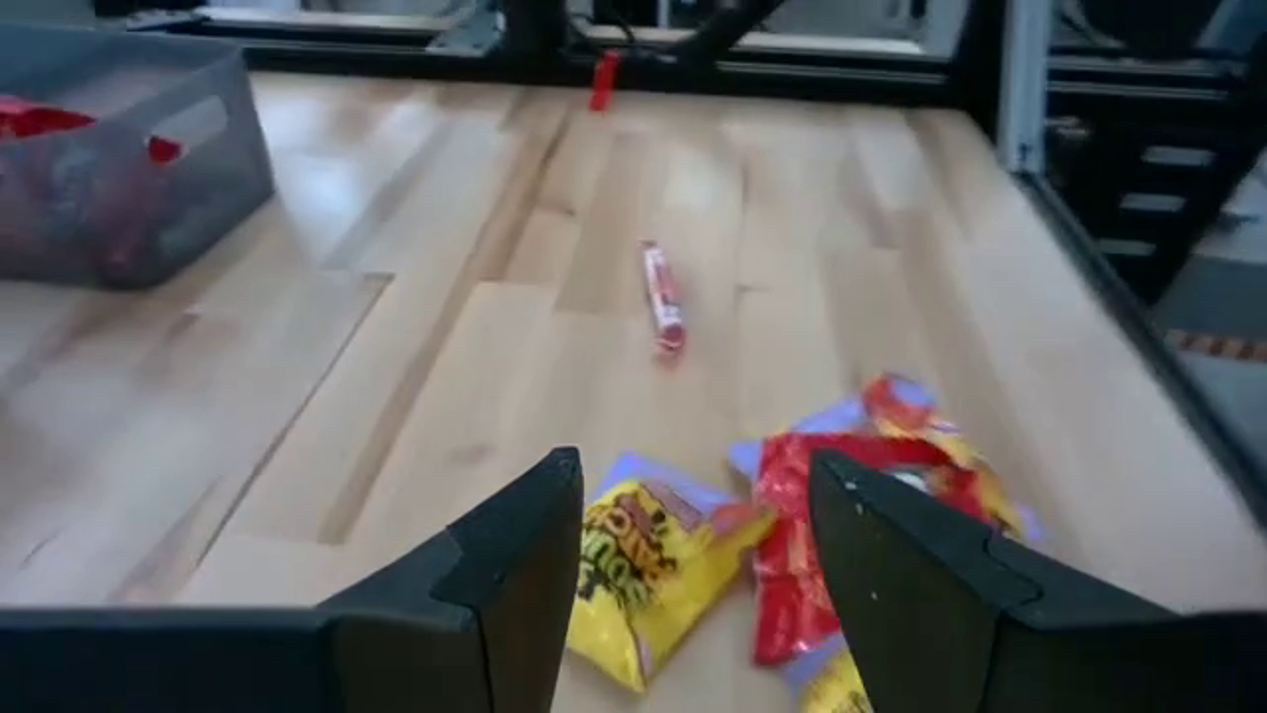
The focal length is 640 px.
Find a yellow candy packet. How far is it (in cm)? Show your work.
Location: (670, 531)
Opposite edges: (584, 656), (700, 483)
Size in the image = sqrt((700 - 584)^2 + (656 - 483)^2) = 208 px
True size ≈ 6.4 cm
Distance from the camera = focal length * true size / size in the image = 640 * 6.4 / 208 = 19.7 cm
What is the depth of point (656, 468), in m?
0.22
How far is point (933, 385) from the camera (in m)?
0.28
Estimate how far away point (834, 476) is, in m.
0.09
